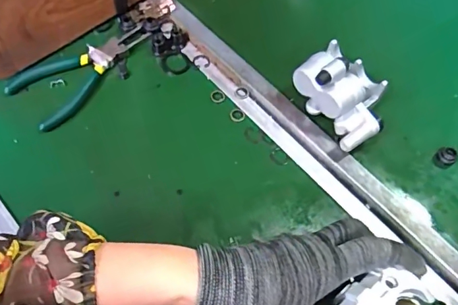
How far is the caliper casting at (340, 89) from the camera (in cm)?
42.9
